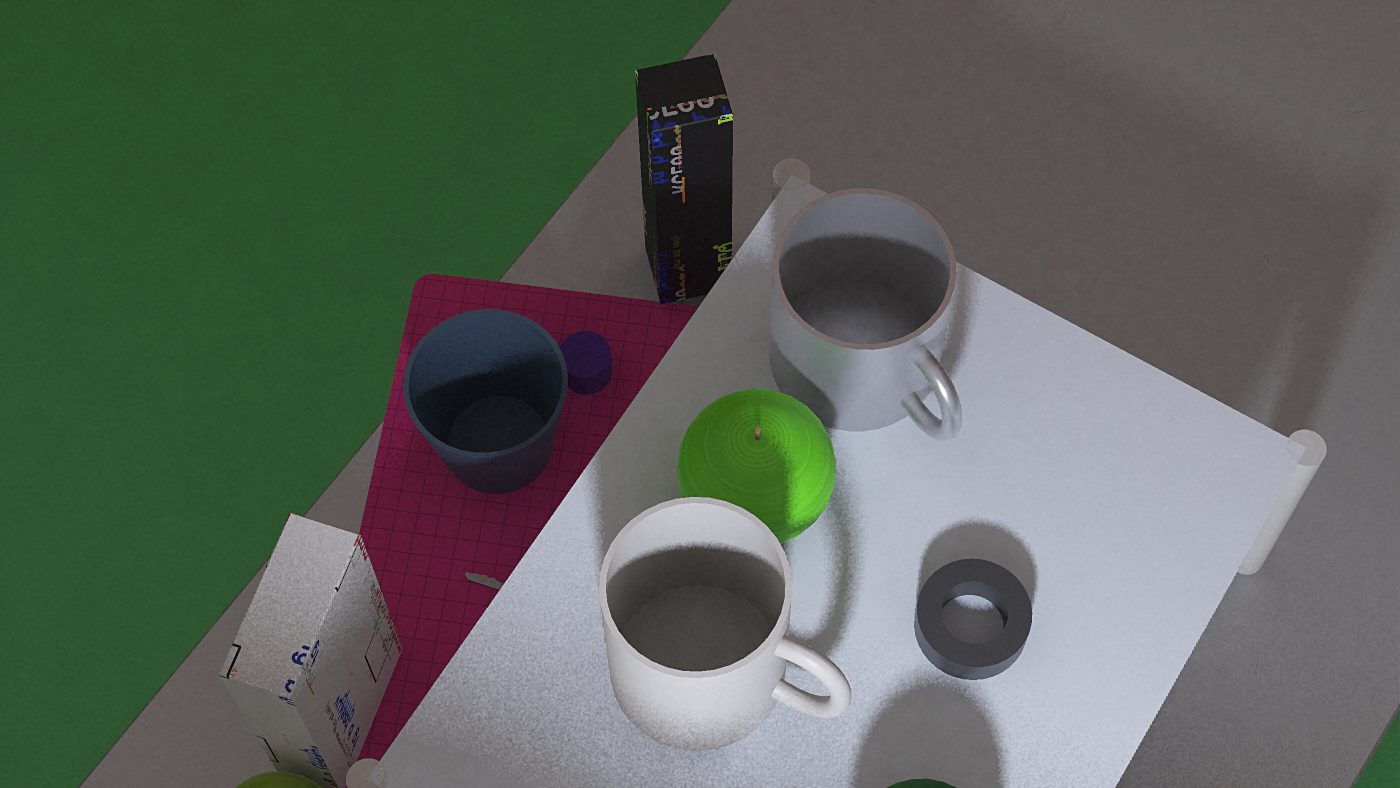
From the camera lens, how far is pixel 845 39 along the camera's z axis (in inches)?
57.89

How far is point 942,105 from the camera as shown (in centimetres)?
144.9

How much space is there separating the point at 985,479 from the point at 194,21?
1432 millimetres

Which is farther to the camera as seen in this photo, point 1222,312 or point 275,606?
point 1222,312

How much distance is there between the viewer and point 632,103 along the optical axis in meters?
2.334

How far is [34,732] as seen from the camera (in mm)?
2061

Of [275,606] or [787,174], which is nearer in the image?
[275,606]

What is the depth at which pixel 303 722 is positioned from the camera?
1147 mm

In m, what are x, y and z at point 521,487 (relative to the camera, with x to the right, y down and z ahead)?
(-0.102, 0.053, 1.339)

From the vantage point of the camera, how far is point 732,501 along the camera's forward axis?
1.108 m

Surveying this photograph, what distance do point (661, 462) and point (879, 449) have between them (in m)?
0.110

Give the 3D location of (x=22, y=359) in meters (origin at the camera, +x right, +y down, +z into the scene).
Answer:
(-0.639, -0.033, 2.217)

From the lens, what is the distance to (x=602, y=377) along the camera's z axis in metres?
1.355

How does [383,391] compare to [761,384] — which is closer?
[761,384]

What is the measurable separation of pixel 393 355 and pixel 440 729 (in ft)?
3.685

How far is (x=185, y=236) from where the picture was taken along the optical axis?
227.3 centimetres

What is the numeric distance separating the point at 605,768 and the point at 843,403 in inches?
8.38
